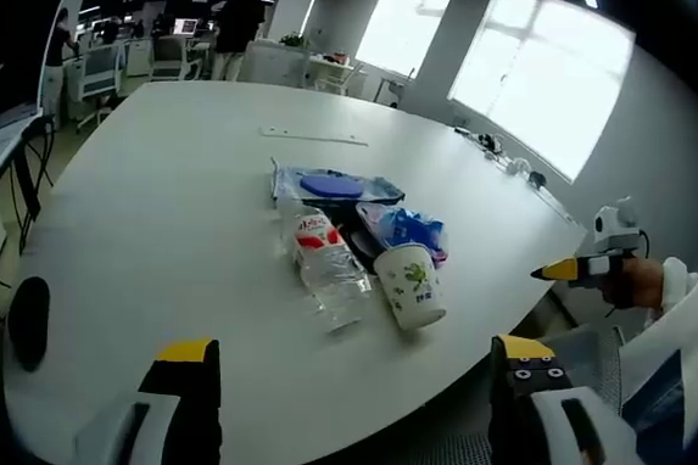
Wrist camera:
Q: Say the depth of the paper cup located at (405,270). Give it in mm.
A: 270 mm
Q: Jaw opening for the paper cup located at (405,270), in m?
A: 0.060 m
